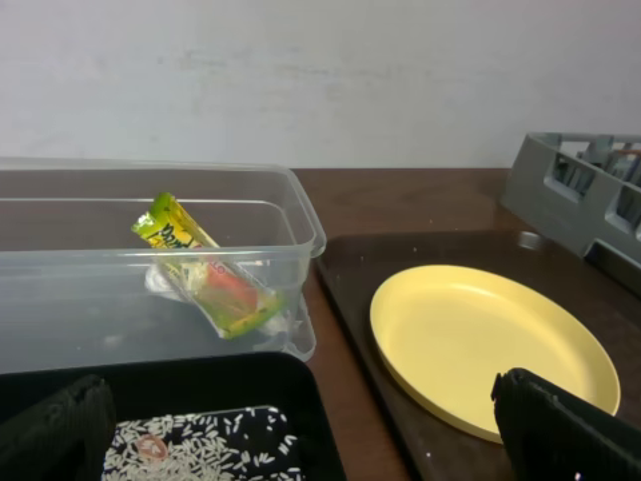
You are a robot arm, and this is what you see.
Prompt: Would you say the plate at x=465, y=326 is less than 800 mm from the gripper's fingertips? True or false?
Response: true

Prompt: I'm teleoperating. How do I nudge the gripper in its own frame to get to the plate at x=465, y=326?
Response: 140 mm right, 155 mm down, 228 mm forward

